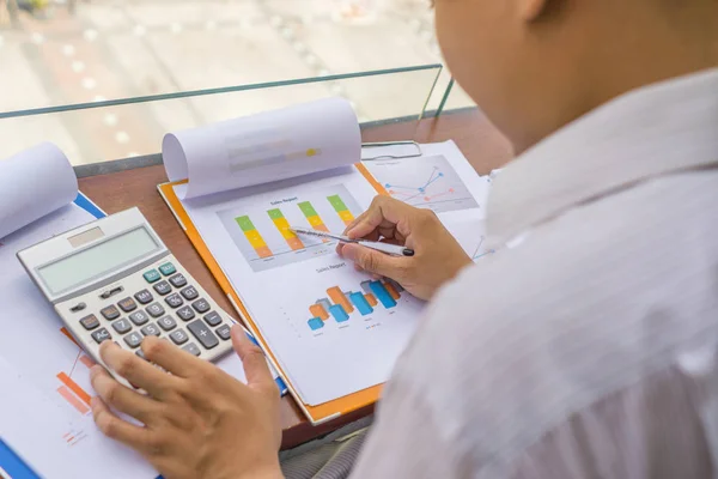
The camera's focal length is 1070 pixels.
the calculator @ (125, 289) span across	13.0 centimeters
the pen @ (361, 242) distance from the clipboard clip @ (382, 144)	20.8 centimeters
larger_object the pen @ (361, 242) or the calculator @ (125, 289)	the calculator
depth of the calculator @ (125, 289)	97.3 centimeters
